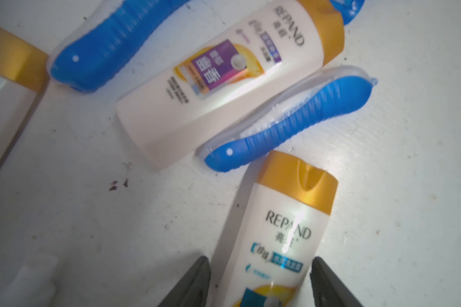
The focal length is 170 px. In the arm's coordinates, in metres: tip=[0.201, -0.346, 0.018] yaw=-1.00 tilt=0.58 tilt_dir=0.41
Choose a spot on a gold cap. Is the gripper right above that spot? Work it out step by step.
Gold cap: at (295, 182)
Spot straight below the gripper: (251, 260)
Gap right in the image ≈ 0.019 m
Gap up in the image ≈ 0.040 m
Image right, in the arm's axes = (cos(yaw), sin(yaw)) = (cos(-1.00), sin(-1.00)) = (0.540, -0.841)
Image up, in the arm's axes = (-sin(yaw), cos(yaw)) = (0.841, 0.540)
Move = gap right × image right + gap up × image up = 0.019 × (0.540, -0.841) + 0.040 × (0.841, 0.540) = (0.044, 0.006) m
New position = tip + move = (0.201, -0.346) + (0.044, 0.006) = (0.245, -0.340) m
Length of the move = √(0.044² + 0.006²) = 0.044 m
Lined up (within 0.02 m)? 0.044 ≥ 0.02, so no
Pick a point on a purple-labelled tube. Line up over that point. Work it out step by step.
Purple-labelled tube: at (222, 85)
Spot straight below the gripper: (251, 260)
Gap right in the image ≈ -0.015 m
Gap up in the image ≈ 0.081 m
Image right, in the arm's axes = (cos(yaw), sin(yaw)) = (cos(-1.00), sin(-1.00)) = (0.540, -0.841)
Image up, in the arm's axes = (-sin(yaw), cos(yaw)) = (0.841, 0.540)
Move = gap right × image right + gap up × image up = -0.015 × (0.540, -0.841) + 0.081 × (0.841, 0.540) = (0.060, 0.056) m
New position = tip + move = (0.201, -0.346) + (0.060, 0.056) = (0.261, -0.290) m
Length of the move = √(0.060² + 0.056²) = 0.082 m
Lined up before the move (within 0.02 m)? 0.082 ≥ 0.02, so no
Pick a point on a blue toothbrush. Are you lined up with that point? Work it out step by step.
Blue toothbrush: at (284, 123)
Spot straight below the gripper: (251, 260)
Gap right in the image ≈ 0.016 m
Gap up in the image ≈ 0.068 m
Image right, in the arm's axes = (cos(yaw), sin(yaw)) = (cos(-1.00), sin(-1.00)) = (0.540, -0.841)
Image up, in the arm's axes = (-sin(yaw), cos(yaw)) = (0.841, 0.540)
Move = gap right × image right + gap up × image up = 0.016 × (0.540, -0.841) + 0.068 × (0.841, 0.540) = (0.066, 0.023) m
New position = tip + move = (0.201, -0.346) + (0.066, 0.023) = (0.267, -0.323) m
Length of the move = √(0.066² + 0.023²) = 0.070 m
Lined up (within 0.02 m)? 0.070 ≥ 0.02, so no
